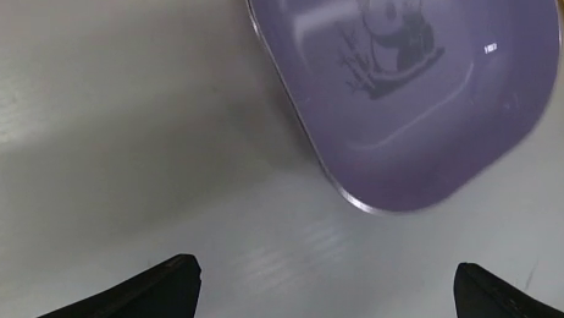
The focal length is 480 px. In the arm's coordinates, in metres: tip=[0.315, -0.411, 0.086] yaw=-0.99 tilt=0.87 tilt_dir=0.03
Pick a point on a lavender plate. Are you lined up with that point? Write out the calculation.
Lavender plate: at (409, 31)
Where the gripper would land if lowered vertically: (247, 231)
Gap right in the picture ≈ 0.080 m
Gap up in the picture ≈ 0.090 m
Picture right, in the arm's axes = (cos(yaw), sin(yaw)) = (cos(-0.99), sin(-0.99)) = (0.549, -0.836)
Picture up, in the arm's axes = (-sin(yaw), cos(yaw)) = (0.836, 0.549)
Move = gap right · picture right + gap up · picture up = 0.080 · (0.549, -0.836) + 0.090 · (0.836, 0.549) = (0.119, -0.017) m
Target = tip + move = (0.315, -0.411) + (0.119, -0.017) = (0.434, -0.428) m
Length of the move = √(0.119² + (-0.017)²) = 0.120 m
Lined up (within 0.02 m)? 0.120 ≥ 0.02, so no
